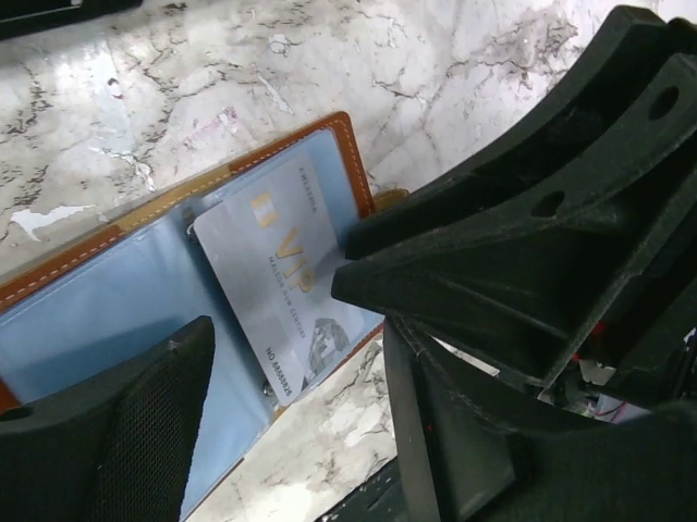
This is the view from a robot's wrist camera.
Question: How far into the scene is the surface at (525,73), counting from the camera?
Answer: Somewhere near 27.8 cm.

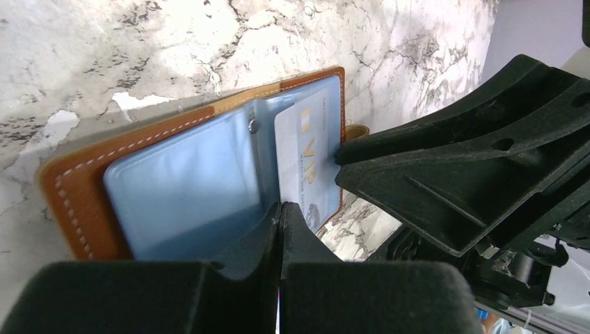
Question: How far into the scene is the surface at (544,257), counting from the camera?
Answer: Somewhere near 32.7 cm.

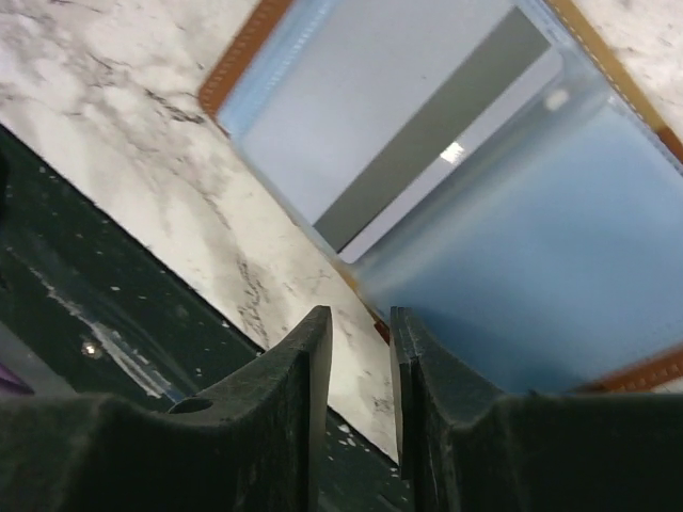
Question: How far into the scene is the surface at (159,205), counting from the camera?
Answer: Somewhere near 20.5 cm.

